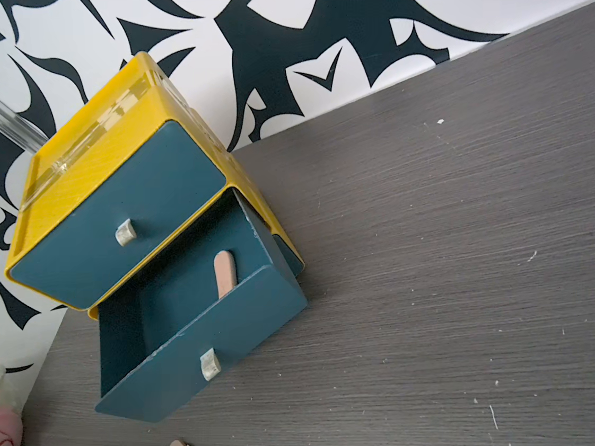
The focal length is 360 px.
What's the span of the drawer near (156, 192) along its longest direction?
18.0 centimetres
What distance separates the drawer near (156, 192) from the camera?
29.6 centimetres
